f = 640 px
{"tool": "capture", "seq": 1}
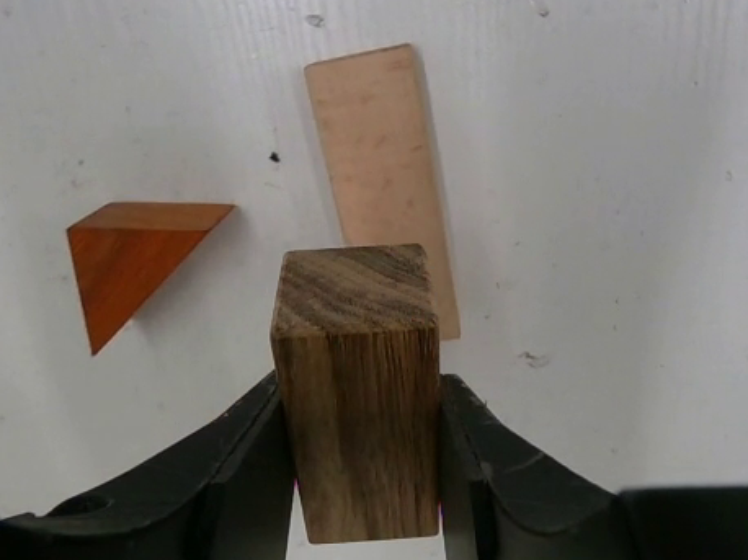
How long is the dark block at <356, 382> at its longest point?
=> 6.3 cm
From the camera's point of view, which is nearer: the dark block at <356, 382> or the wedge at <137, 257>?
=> the dark block
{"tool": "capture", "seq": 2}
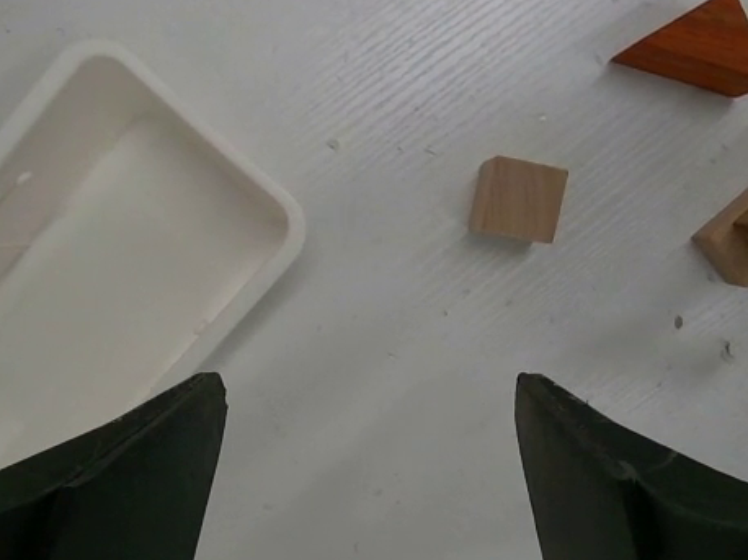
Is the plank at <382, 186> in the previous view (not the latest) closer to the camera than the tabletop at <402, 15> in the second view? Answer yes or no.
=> yes
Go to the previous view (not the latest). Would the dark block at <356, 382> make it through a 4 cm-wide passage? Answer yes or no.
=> yes
